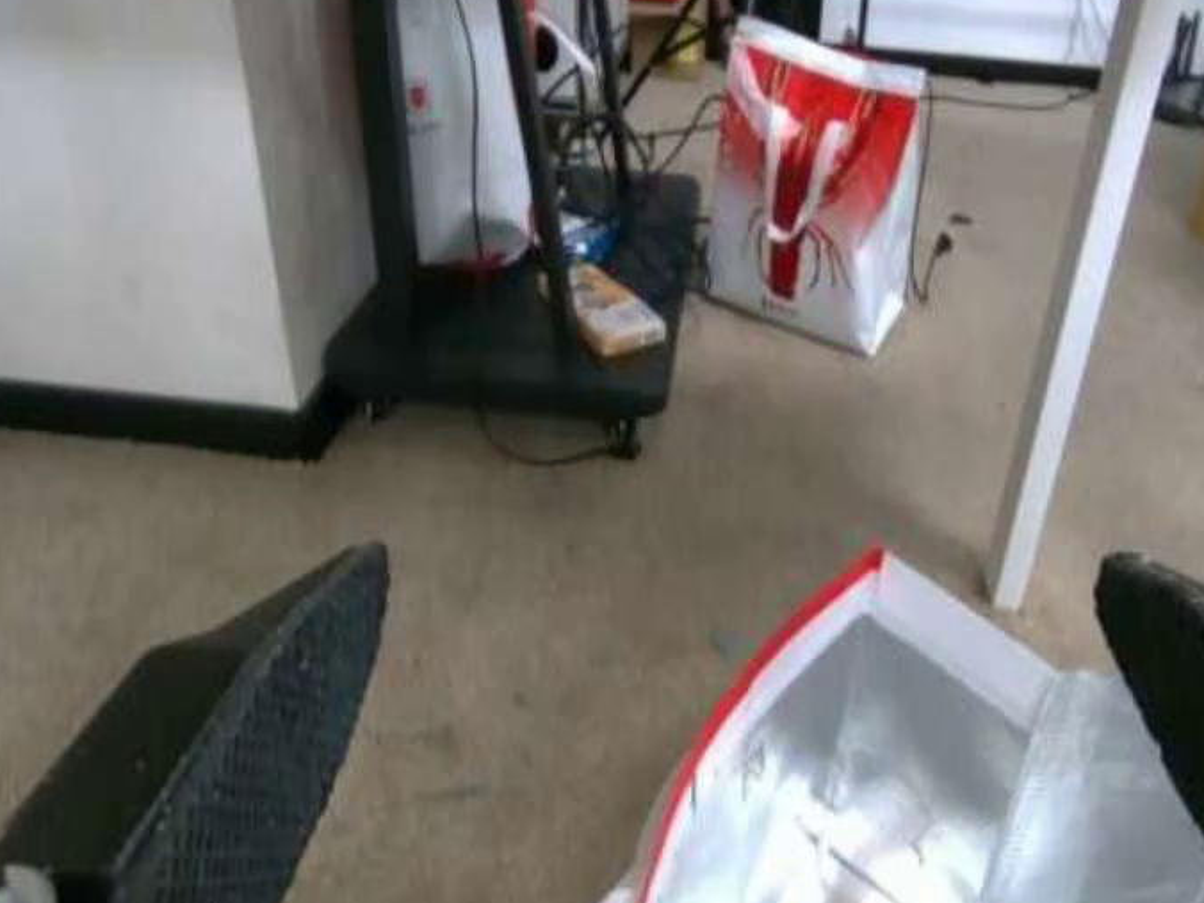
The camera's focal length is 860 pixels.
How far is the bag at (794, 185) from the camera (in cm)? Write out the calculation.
True span ≈ 29.1 cm
Edge pixels: (718, 176), (914, 199)
Span in the image = √((914 − 718)² + (199 − 176)²) = 197 px
Depth = focal length × true span ÷ span in the image = 860 × 29.1 ÷ 197 = 127.0 cm
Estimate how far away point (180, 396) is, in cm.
101.6
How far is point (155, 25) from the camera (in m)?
0.838
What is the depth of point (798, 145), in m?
1.218
